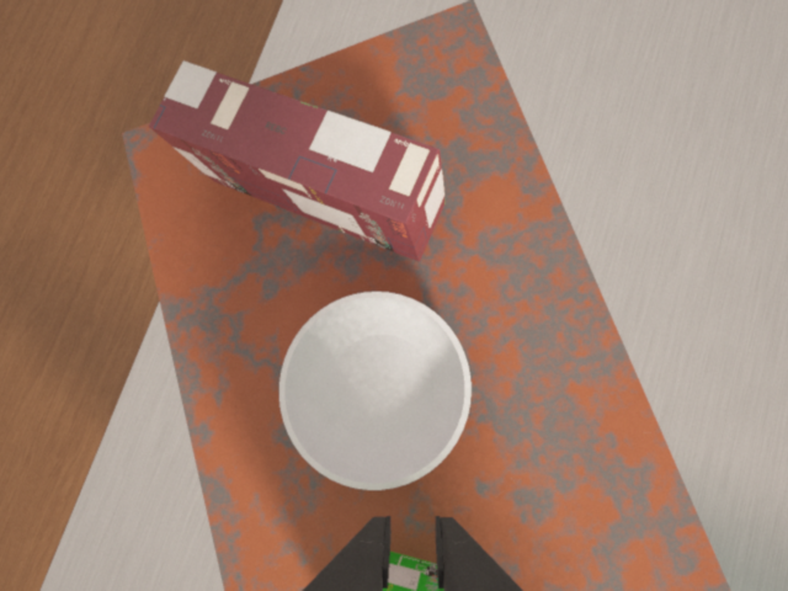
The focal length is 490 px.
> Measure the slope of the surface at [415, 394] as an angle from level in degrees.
Approx. 0 deg
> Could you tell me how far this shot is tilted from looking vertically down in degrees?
Approx. 14 deg
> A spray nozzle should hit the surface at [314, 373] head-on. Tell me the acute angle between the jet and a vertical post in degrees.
Approx. 38 deg
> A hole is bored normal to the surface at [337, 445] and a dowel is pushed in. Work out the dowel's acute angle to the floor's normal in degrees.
Approx. 39 deg
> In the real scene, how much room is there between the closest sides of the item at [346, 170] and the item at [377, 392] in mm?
Approx. 36 millimetres
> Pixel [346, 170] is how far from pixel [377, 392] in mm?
Approx. 166 millimetres
